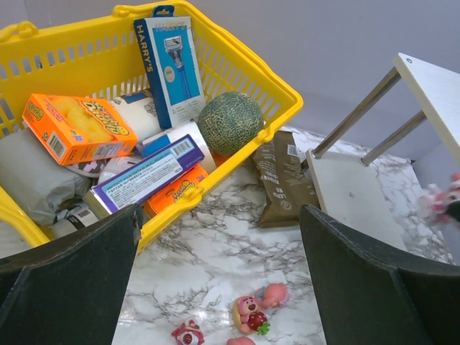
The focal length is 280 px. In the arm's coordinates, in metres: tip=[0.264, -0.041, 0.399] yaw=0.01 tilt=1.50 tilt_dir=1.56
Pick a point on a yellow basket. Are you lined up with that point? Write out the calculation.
Yellow basket: at (90, 57)
Where the gripper would land if it went straight down: (143, 321)
Gap right in the picture ≈ -0.169 m
Gap up in the picture ≈ 0.348 m
Picture right, in the arm's axes = (cos(yaw), sin(yaw)) = (cos(0.01), sin(0.01)) = (1.000, 0.010)
Picture up, in the arm's axes = (-sin(yaw), cos(yaw)) = (-0.010, 1.000)
Move = gap right * picture right + gap up * picture up = -0.169 * (1.000, 0.010) + 0.348 * (-0.010, 1.000) = (-0.172, 0.346) m
Goal = tip + move = (0.264, -0.041) + (-0.172, 0.346) = (0.092, 0.305) m
Distance to move = sqrt((-0.172)^2 + 0.346^2) = 0.386 m
Lined up (within 0.02 m)? 0.386 >= 0.02, so no
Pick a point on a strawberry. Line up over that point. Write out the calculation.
Strawberry: at (257, 323)
Where the gripper would land if it went straight down: (143, 321)
Gap right in the picture ≈ 0.176 m
Gap up in the picture ≈ 0.000 m
Picture right, in the arm's axes = (cos(yaw), sin(yaw)) = (cos(0.01), sin(0.01)) = (1.000, 0.010)
Picture up, in the arm's axes = (-sin(yaw), cos(yaw)) = (-0.010, 1.000)
Move = gap right * picture right + gap up * picture up = 0.176 * (1.000, 0.010) + 0.000 * (-0.010, 1.000) = (0.176, 0.002) m
Goal = tip + move = (0.264, -0.041) + (0.176, 0.002) = (0.440, -0.039) m
Distance to move = sqrt(0.176^2 + 0.002^2) = 0.176 m
Already lined up (within 0.02 m)? 0.176 >= 0.02, so no
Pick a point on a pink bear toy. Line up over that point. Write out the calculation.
Pink bear toy: at (272, 296)
Where the gripper would land if it went straight down: (143, 321)
Gap right in the picture ≈ 0.204 m
Gap up in the picture ≈ 0.043 m
Picture right, in the arm's axes = (cos(yaw), sin(yaw)) = (cos(0.01), sin(0.01)) = (1.000, 0.010)
Picture up, in the arm's axes = (-sin(yaw), cos(yaw)) = (-0.010, 1.000)
Move = gap right * picture right + gap up * picture up = 0.204 * (1.000, 0.010) + 0.043 * (-0.010, 1.000) = (0.204, 0.045) m
Goal = tip + move = (0.264, -0.041) + (0.204, 0.045) = (0.468, 0.004) m
Distance to move = sqrt(0.204^2 + 0.045^2) = 0.209 m
Already lined up (within 0.02 m)? 0.209 >= 0.02, so no
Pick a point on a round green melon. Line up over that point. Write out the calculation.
Round green melon: at (231, 120)
Where the gripper would land if it went straight down: (143, 321)
Gap right in the picture ≈ 0.071 m
Gap up in the picture ≈ 0.278 m
Picture right, in the arm's axes = (cos(yaw), sin(yaw)) = (cos(0.01), sin(0.01)) = (1.000, 0.010)
Picture up, in the arm's axes = (-sin(yaw), cos(yaw)) = (-0.010, 1.000)
Move = gap right * picture right + gap up * picture up = 0.071 * (1.000, 0.010) + 0.278 * (-0.010, 1.000) = (0.068, 0.279) m
Goal = tip + move = (0.264, -0.041) + (0.068, 0.279) = (0.332, 0.238) m
Distance to move = sqrt(0.068^2 + 0.279^2) = 0.287 m
Already lined up (within 0.02 m)? 0.287 >= 0.02, so no
